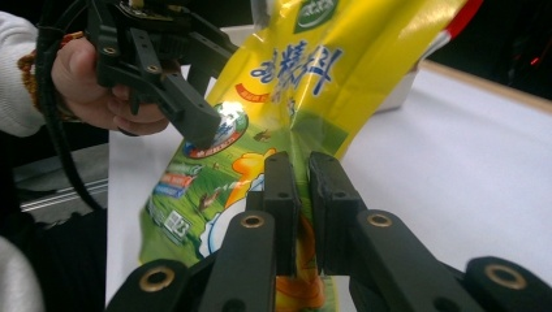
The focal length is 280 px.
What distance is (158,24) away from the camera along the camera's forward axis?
193 millimetres

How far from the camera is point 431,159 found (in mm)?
282

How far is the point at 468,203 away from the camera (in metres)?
0.232

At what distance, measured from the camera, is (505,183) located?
25.1 cm

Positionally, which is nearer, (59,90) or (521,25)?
(59,90)

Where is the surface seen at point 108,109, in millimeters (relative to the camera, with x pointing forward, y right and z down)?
(234, -139, -38)

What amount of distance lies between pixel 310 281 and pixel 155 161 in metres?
0.237

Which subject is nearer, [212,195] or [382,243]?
[382,243]

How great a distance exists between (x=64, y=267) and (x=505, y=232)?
15.87 inches

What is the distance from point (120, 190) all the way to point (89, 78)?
0.100m

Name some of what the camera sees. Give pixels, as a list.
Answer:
- thin pouch (306,72)

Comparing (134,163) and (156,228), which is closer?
(156,228)

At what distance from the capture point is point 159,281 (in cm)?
5.6

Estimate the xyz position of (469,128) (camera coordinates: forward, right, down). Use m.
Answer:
(0.331, 0.228, -0.033)

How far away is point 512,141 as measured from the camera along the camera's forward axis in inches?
12.12

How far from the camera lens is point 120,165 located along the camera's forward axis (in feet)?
0.914

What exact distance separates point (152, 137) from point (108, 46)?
16.7cm

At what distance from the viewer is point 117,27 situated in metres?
0.182
